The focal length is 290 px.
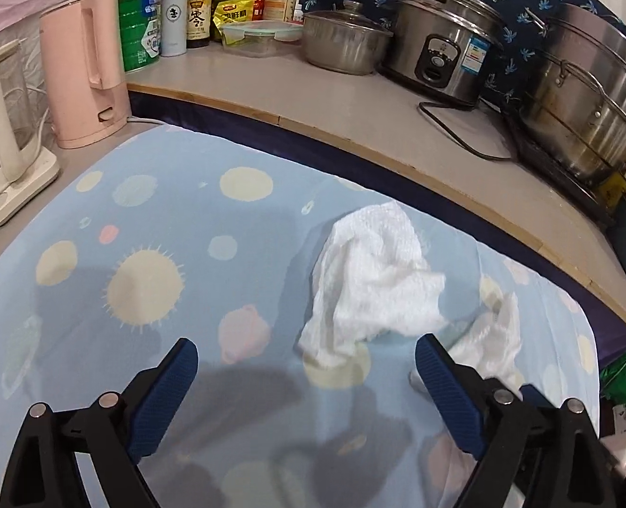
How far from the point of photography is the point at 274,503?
11.6cm

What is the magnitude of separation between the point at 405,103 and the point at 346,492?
0.52m

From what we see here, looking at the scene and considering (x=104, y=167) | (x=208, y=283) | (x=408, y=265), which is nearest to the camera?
(x=208, y=283)

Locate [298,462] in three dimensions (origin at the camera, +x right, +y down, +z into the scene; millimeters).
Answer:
(-7, 120, 135)

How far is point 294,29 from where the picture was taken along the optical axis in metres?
0.46

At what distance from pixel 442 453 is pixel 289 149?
0.34 meters

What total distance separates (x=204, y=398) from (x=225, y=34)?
24.49 inches

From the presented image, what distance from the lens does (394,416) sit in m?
0.16

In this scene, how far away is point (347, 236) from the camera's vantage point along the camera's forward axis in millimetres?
218

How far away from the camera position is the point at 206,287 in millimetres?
194

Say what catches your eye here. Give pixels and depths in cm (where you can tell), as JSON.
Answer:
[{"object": "blue spotted tablecloth", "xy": [124, 242], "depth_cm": 20.1}, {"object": "small lidded pot", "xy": [344, 42], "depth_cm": 43.8}, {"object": "large steamer pot", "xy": [595, 95]}, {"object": "rice cooker", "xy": [439, 48], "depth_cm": 39.8}, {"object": "pink kettle", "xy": [83, 67]}, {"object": "power cable", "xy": [458, 139]}]

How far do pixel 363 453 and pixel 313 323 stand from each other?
0.291 feet

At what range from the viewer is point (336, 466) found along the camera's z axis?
0.14 meters

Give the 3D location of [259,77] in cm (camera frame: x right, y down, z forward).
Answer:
(-8.6, -28.8, 40.5)

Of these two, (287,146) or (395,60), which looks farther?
(395,60)

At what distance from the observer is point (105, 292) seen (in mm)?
172

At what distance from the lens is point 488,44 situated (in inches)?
14.69

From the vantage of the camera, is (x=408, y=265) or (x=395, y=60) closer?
(x=408, y=265)
